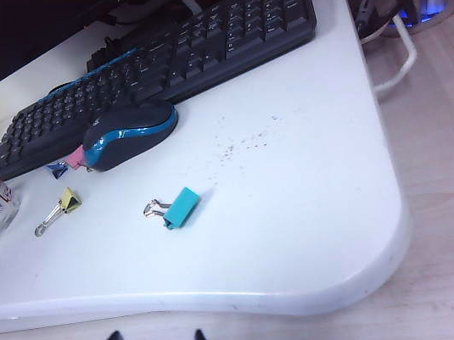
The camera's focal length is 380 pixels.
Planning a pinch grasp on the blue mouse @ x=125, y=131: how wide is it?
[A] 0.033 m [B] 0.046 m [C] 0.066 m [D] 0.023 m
[B] 0.046 m
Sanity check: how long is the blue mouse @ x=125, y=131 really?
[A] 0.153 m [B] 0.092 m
[B] 0.092 m
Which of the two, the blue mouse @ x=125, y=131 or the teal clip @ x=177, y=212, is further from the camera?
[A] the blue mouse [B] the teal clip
[A] the blue mouse
